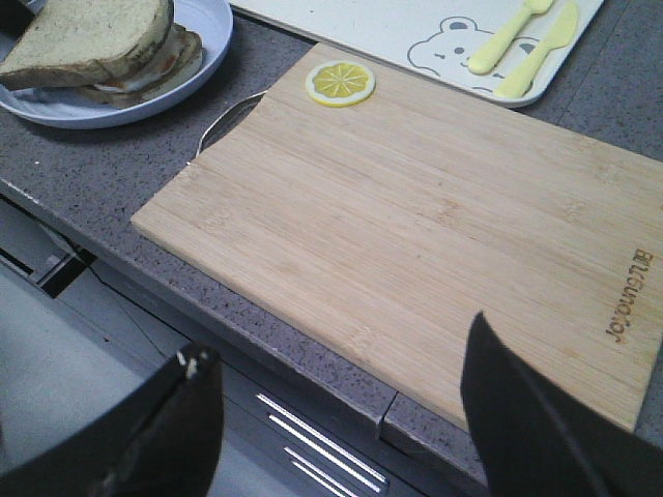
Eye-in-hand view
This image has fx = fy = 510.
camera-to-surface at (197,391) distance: 4 inches
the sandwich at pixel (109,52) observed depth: 16 inches
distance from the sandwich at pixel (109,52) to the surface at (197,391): 15 inches
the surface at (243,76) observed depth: 18 inches
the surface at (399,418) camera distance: 11 inches
